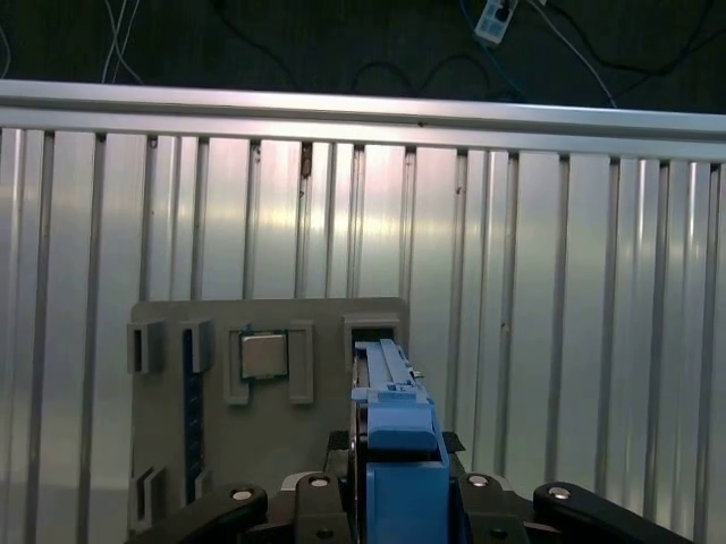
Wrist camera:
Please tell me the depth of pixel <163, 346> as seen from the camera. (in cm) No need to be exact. That's 33 cm.
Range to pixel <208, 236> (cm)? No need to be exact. Looks like 34 cm.
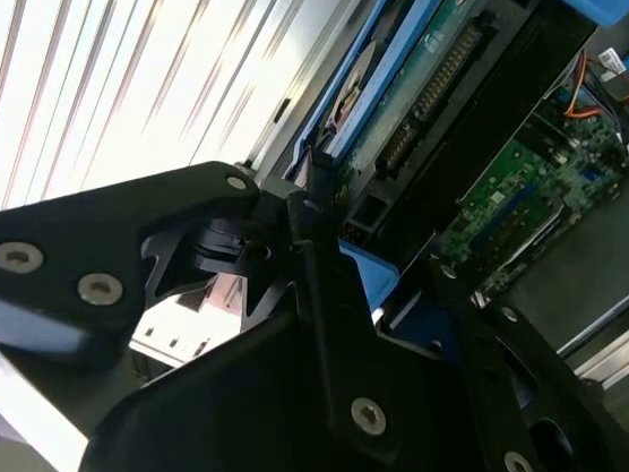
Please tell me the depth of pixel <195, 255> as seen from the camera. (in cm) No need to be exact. That's 11 cm.
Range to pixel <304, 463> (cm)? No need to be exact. Looks like 6 cm.
